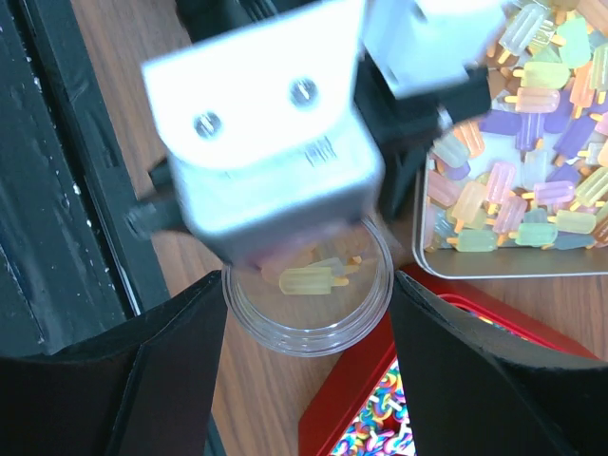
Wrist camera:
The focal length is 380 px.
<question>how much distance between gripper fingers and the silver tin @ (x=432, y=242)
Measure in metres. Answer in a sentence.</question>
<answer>The silver tin @ (x=432, y=242) is located 0.137 m from the end effector's fingertips.</answer>
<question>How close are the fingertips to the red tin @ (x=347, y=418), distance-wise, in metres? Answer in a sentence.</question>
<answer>The gap from the gripper tips to the red tin @ (x=347, y=418) is around 0.134 m.</answer>
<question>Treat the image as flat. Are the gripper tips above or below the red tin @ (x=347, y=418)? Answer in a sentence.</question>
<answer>The gripper tips appear above the red tin @ (x=347, y=418) in the image.</answer>
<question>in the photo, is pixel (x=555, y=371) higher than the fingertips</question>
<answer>No.</answer>
